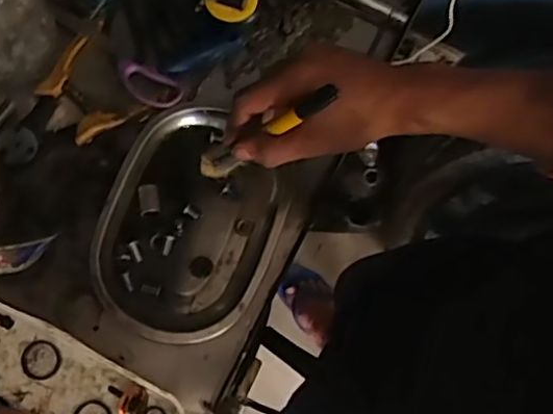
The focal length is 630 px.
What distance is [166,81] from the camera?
593mm

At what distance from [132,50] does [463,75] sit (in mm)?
313

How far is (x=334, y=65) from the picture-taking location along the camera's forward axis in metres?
0.476

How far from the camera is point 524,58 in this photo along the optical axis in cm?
118.5

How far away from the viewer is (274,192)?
1.948 ft

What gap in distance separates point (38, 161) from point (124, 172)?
8.5 cm

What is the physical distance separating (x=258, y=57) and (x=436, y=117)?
22.3cm

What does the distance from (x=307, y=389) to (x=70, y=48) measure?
0.409 metres

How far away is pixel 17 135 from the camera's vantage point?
0.563 m

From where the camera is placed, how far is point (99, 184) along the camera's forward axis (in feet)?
1.915

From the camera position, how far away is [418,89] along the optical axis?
475 mm

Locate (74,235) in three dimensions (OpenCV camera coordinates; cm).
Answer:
(-19.2, 2.7, 57.0)

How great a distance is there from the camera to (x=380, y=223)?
1422mm

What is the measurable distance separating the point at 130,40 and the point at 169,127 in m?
0.106

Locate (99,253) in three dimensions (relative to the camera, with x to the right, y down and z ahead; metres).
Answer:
(-0.162, 0.042, 0.548)

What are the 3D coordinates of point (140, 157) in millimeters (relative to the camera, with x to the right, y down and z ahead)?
(-131, -47, 579)

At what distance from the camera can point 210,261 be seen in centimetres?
57.5
